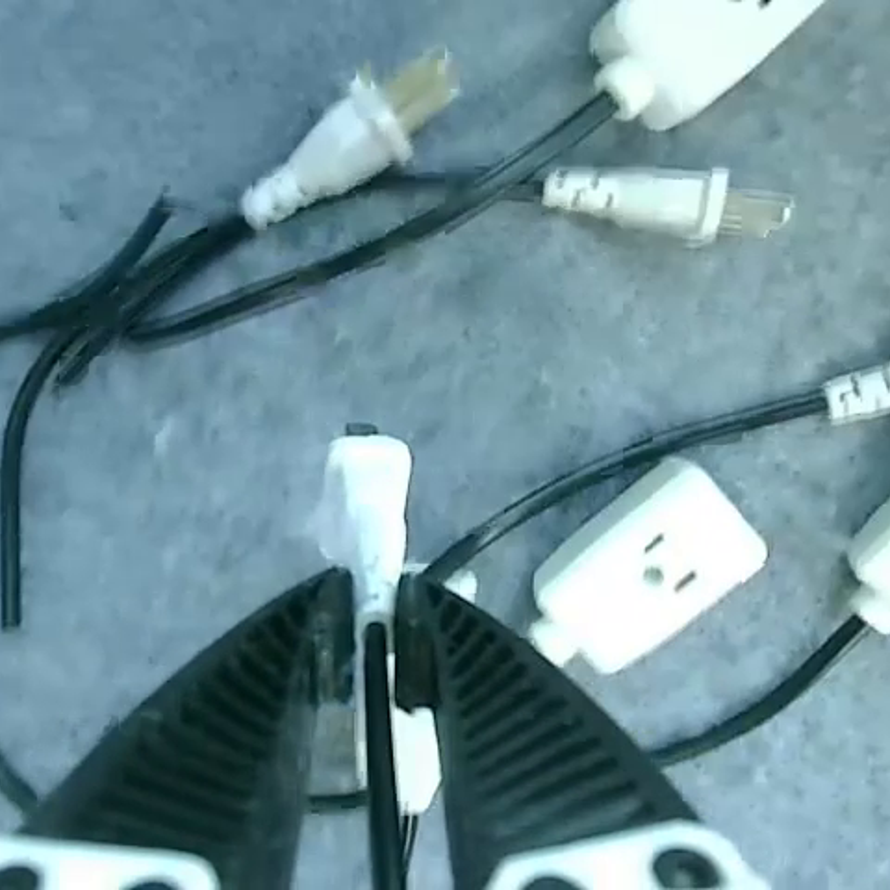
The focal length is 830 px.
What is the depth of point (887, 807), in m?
0.228
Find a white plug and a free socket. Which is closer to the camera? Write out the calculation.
White plug: at (364, 499), depth ~ 13.5 cm
Free socket: at (649, 560), depth ~ 19.6 cm
Compare the depths: 13.5 < 19.6
Answer: white plug
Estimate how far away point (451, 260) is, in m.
0.202
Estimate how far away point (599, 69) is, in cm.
19.9
